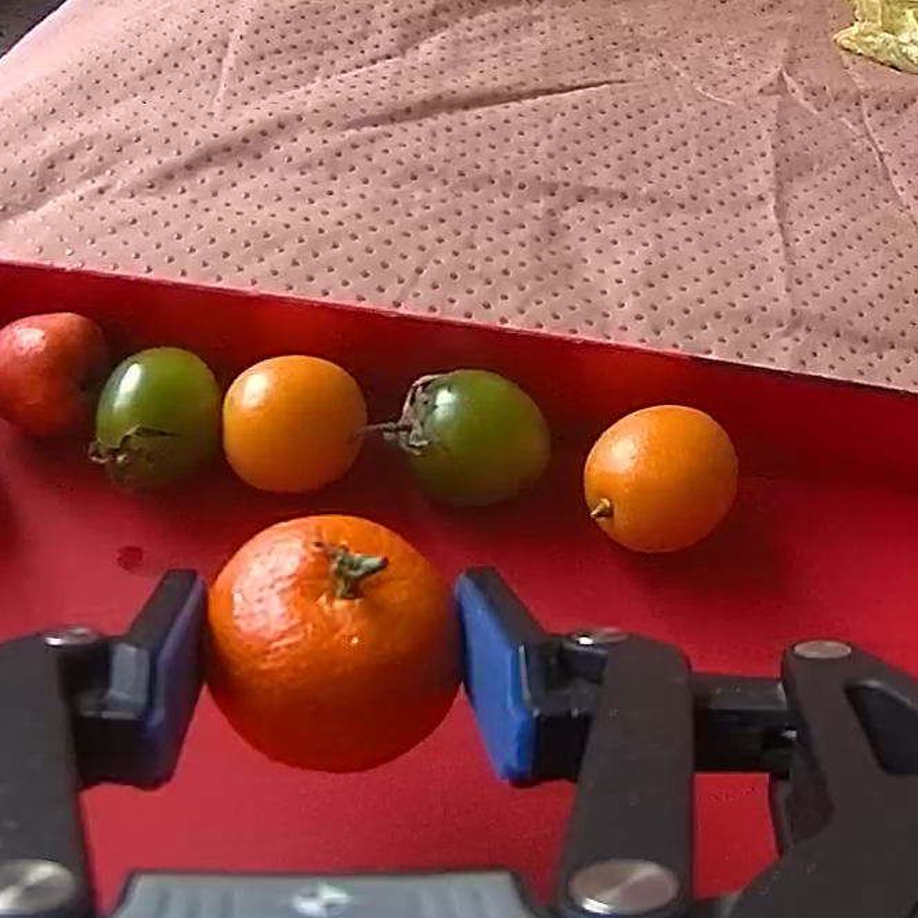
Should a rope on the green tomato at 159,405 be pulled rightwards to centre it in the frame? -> yes
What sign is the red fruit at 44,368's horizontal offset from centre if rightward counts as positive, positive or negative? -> negative
